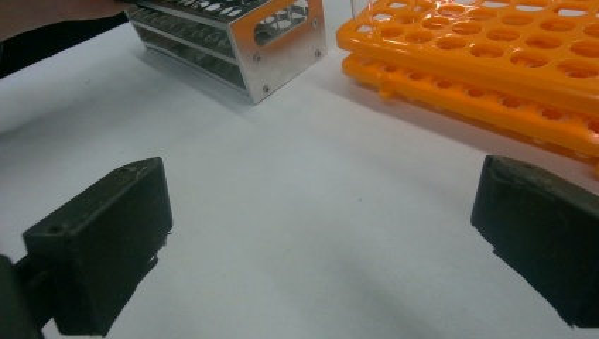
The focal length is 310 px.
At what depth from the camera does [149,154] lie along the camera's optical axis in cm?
26.0

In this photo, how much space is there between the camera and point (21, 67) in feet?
1.552

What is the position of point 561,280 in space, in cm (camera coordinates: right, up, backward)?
(5.5, -2.3, -6.4)

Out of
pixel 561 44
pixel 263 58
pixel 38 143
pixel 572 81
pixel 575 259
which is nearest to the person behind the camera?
pixel 575 259

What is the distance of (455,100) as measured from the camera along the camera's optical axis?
204 millimetres

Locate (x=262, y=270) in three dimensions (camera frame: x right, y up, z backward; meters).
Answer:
(-0.021, -0.057, -0.171)

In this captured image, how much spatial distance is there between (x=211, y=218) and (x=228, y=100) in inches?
5.22

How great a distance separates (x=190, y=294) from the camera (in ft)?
0.557

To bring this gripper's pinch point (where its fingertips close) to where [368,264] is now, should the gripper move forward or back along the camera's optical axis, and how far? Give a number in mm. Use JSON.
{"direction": "forward", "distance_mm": 50}

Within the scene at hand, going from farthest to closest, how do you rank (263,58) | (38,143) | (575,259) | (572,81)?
(38,143) → (263,58) → (572,81) → (575,259)

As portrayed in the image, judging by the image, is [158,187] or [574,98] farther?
[574,98]

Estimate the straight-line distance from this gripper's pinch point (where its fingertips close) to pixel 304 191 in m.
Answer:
0.091

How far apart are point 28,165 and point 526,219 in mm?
370

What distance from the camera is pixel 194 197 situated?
0.714ft

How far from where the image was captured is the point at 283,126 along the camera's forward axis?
0.825 ft

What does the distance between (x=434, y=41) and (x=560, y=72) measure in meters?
0.072

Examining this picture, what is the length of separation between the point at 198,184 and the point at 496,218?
0.635ft

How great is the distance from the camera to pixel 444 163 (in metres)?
0.197

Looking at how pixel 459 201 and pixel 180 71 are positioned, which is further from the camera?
pixel 180 71

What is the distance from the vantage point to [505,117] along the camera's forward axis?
187 millimetres

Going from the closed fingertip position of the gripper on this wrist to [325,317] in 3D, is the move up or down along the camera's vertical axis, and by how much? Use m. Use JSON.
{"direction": "down", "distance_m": 0.065}

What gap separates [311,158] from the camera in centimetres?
22.1

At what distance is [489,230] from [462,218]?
0.331ft

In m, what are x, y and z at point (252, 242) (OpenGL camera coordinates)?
(-0.028, -0.044, -0.184)

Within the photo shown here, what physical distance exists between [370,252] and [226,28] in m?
0.189

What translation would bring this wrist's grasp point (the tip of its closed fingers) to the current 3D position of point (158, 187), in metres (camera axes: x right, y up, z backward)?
(-0.045, 0.002, 0.034)

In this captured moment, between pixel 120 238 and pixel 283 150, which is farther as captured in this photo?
pixel 283 150
